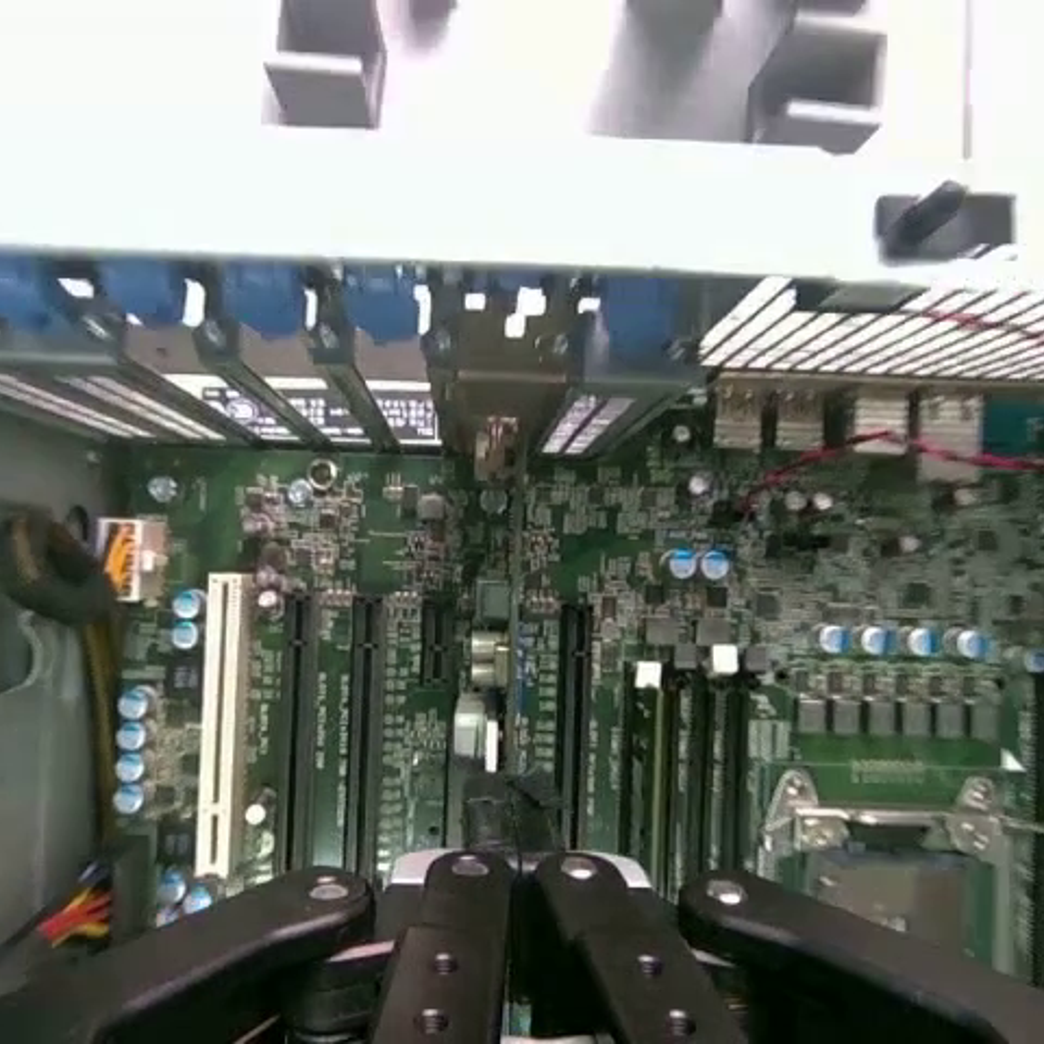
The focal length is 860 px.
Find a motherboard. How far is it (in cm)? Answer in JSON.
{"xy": [766, 664], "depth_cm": 24.0}
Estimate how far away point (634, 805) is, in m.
0.254
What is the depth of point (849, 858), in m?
0.252
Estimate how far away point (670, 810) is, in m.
0.253
